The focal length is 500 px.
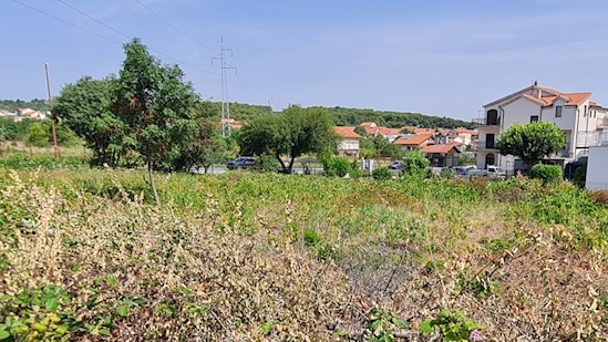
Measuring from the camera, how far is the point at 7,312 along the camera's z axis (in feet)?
9.97

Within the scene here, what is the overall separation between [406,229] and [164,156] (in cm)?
913

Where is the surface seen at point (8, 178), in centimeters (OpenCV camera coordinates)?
(-461, 23, 890)

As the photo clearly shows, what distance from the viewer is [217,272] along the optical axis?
3372mm

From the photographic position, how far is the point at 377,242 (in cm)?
641

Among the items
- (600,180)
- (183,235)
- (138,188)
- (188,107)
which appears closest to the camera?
(183,235)

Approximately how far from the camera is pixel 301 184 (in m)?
15.4

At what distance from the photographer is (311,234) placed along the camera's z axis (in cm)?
605

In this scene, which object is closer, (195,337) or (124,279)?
(195,337)

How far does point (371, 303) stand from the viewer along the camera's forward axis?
296cm

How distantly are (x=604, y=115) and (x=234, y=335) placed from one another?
1851 inches

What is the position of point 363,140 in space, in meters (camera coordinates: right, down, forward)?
(8.89, -3.99, 70.68)

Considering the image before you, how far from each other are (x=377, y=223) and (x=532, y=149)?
28256 millimetres

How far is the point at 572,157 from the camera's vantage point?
35.8m

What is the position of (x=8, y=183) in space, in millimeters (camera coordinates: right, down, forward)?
(-4146, 266, 7994)

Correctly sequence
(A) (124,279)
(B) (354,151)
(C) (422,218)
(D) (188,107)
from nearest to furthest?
1. (A) (124,279)
2. (C) (422,218)
3. (D) (188,107)
4. (B) (354,151)

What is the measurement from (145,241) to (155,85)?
1036 cm

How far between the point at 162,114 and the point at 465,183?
30.8ft

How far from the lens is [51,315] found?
9.23 feet

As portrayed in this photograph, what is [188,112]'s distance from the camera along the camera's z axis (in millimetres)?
15902

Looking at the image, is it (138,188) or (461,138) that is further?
(461,138)

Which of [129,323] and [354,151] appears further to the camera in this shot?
[354,151]

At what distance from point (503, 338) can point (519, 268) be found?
1.63 m
